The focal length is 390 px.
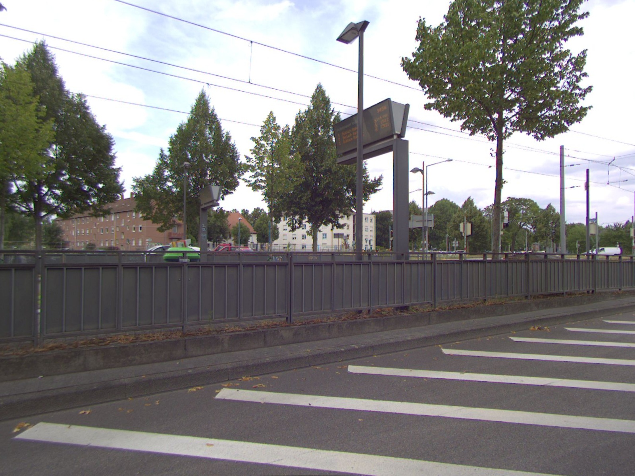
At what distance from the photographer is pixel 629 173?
18471mm

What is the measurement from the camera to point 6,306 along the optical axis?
12.1ft

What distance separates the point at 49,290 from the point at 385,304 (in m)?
4.57

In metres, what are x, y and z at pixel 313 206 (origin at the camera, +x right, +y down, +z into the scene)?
(-0.35, -2.53, 32.19)

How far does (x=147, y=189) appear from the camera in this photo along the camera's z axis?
83.1 feet

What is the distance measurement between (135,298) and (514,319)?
6137mm

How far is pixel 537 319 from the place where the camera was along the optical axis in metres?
7.40

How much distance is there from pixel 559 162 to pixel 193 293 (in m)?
32.4

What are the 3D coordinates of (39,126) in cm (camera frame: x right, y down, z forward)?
(-957, -368, 1323)

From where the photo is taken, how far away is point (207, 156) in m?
27.6

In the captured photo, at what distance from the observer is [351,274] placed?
233 inches

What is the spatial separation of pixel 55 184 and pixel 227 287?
22.0m

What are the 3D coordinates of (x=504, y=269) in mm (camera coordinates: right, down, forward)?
(3778, 607, 8011)

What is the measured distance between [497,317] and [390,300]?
7.21ft

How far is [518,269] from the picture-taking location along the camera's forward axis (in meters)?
8.29

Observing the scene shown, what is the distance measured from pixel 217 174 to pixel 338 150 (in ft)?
68.0

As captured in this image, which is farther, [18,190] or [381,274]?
[18,190]

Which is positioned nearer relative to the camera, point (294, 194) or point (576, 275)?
point (576, 275)

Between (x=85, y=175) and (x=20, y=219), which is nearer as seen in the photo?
(x=85, y=175)

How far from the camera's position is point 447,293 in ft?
23.2

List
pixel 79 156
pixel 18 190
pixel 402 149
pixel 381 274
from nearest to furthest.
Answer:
1. pixel 381 274
2. pixel 402 149
3. pixel 18 190
4. pixel 79 156

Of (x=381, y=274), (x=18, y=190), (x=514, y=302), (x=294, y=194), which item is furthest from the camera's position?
(x=294, y=194)

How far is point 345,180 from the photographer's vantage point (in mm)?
30717
